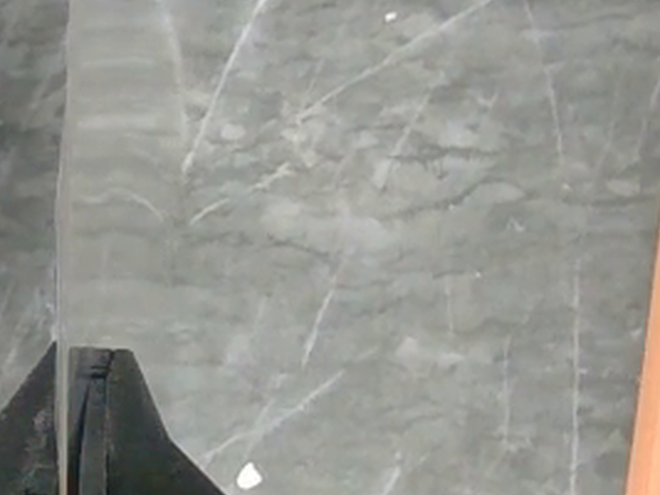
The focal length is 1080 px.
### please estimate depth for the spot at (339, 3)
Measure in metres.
The distance from the camera to the spot at (339, 3) is 0.409m.

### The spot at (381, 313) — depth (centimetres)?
The spot at (381, 313) lies at roughly 40.4cm from the camera.

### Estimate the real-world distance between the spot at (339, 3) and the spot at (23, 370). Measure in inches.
The spot at (339, 3) and the spot at (23, 370) are 7.9in apart.

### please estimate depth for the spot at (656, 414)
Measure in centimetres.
The camera sees the spot at (656, 414) at a depth of 37.0cm.

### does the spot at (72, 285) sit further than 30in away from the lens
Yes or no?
No

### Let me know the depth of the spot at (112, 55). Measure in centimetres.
The camera is separated from the spot at (112, 55) by 43.6cm.

